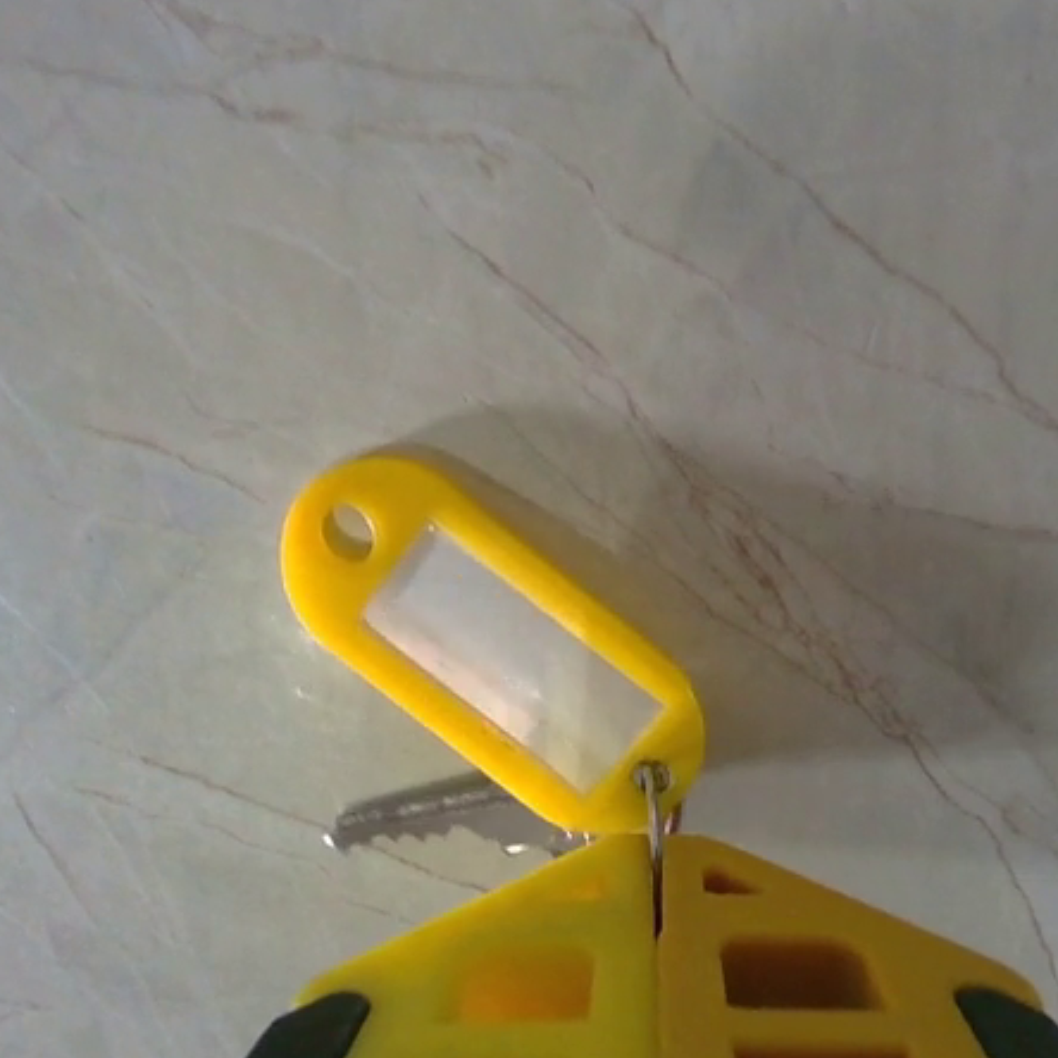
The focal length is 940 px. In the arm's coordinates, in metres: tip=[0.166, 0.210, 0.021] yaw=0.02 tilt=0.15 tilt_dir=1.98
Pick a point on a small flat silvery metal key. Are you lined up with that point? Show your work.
Small flat silvery metal key: pixel (434, 816)
Spot straight below the gripper: (661, 826)
Error right in the picture ≈ -0.026 m
Error up in the picture ≈ -0.001 m
Picture right, in the arm's axes = (cos(yaw), sin(yaw)) = (cos(0.02), sin(0.02)) = (1.000, 0.020)
Picture up, in the arm's axes = (-sin(yaw), cos(yaw)) = (-0.020, 1.000)
Move = error right × picture right + error up × picture up = -0.026 × (1.000, 0.020) + (-0.001) × (-0.020, 1.000) = (-0.026, -0.002) m
Target = tip + move = (0.166, 0.210) + (-0.026, -0.002) = (0.140, 0.208) m
Distance to move = √((-0.026)² + (-0.002)²) = 0.026 m
Lined up (within 0.02 m)? 0.026 ≥ 0.02, so no
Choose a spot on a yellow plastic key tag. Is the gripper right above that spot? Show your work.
Yellow plastic key tag: pixel (487, 644)
Spot straight below the gripper: (661, 826)
Error right in the picture ≈ -0.019 m
Error up in the picture ≈ 0.021 m
Picture right, in the arm's axes = (cos(yaw), sin(yaw)) = (cos(0.02), sin(0.02)) = (1.000, 0.020)
Picture up, in the arm's axes = (-sin(yaw), cos(yaw)) = (-0.020, 1.000)
Move = error right × picture right + error up × picture up = -0.019 × (1.000, 0.020) + 0.021 × (-0.020, 1.000) = (-0.019, 0.021) m
Target = tip + move = (0.166, 0.210) + (-0.019, 0.021) = (0.147, 0.231) m
Distance to move = √((-0.019)² + 0.021²) = 0.028 m
Lined up (within 0.02 m)? 0.028 ≥ 0.02, so no
